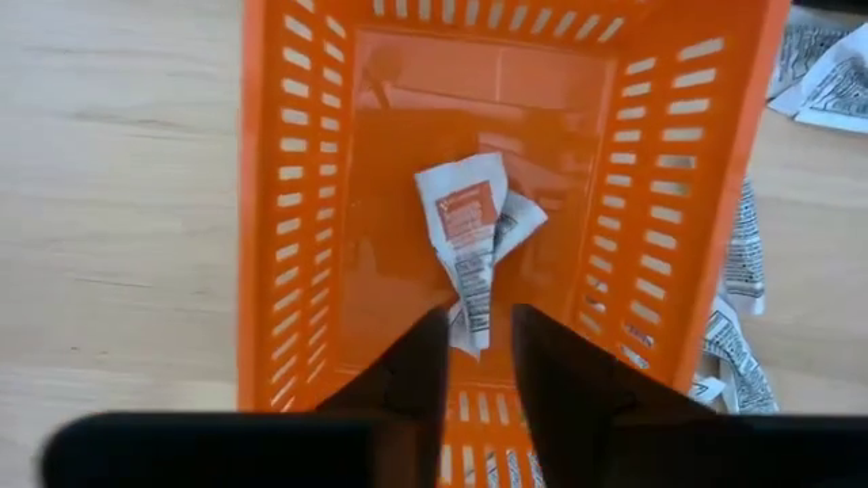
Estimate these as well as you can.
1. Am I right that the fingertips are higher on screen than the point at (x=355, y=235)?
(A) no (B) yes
A
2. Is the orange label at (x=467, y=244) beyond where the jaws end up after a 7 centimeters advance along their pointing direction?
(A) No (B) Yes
A
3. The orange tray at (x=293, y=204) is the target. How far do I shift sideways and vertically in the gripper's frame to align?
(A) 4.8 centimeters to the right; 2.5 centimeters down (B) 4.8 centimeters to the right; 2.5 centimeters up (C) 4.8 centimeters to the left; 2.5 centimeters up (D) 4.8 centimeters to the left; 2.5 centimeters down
C
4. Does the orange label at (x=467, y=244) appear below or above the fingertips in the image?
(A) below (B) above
B
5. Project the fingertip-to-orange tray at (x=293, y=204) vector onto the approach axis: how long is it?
1.6 centimeters
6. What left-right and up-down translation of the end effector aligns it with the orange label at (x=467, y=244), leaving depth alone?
0.1 centimeters to the left; 0.8 centimeters up
